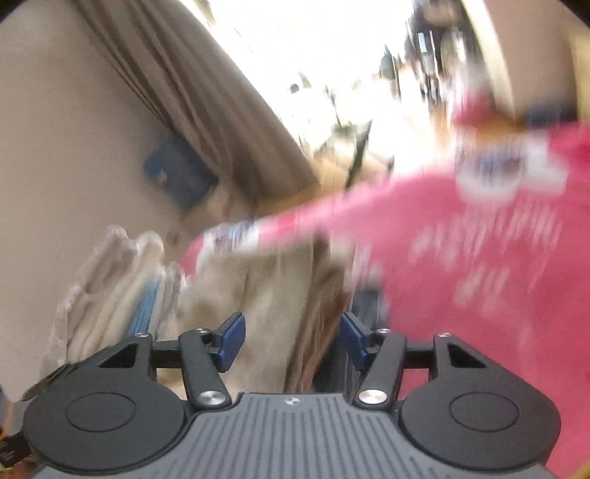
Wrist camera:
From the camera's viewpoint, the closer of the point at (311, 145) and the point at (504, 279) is the point at (504, 279).
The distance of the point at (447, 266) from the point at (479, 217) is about 3.4 inches.
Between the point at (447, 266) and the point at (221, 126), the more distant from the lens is the point at (221, 126).
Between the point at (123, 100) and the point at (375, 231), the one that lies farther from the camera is the point at (123, 100).
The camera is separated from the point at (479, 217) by 11.9 inches.
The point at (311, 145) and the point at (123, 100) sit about 47.2 inches from each other.
